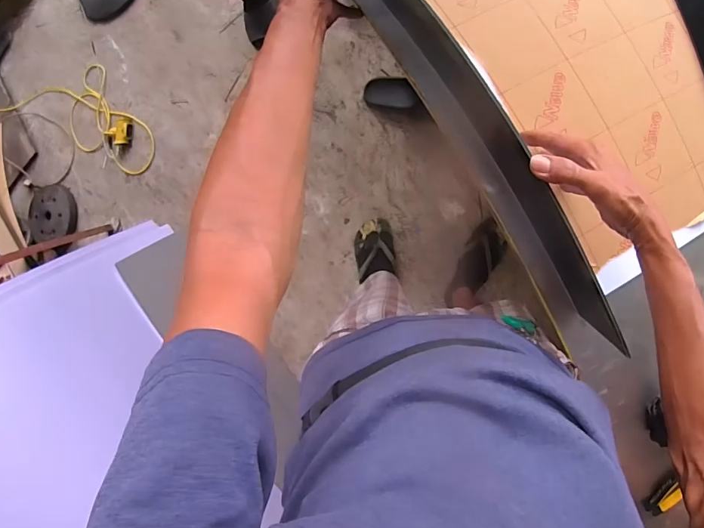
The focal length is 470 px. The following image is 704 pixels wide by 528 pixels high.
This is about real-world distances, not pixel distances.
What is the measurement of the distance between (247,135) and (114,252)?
0.920 m

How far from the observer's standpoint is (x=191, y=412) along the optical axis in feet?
0.654

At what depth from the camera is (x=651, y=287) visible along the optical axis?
361mm

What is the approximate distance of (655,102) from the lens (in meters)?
0.479

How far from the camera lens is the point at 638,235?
1.187 ft

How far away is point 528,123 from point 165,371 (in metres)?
0.474

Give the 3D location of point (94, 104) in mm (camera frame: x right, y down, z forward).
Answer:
(-833, -547, 1281)

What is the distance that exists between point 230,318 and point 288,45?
0.805ft

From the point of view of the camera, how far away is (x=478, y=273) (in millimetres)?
1255

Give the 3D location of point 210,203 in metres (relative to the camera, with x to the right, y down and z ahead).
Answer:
(-0.095, -0.042, 0.301)

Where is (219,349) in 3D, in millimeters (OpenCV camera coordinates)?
(-68, 42, 229)

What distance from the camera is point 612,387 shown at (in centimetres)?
55.9

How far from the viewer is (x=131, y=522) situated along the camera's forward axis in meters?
0.153

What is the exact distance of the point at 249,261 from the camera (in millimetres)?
280

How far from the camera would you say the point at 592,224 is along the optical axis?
0.524 m
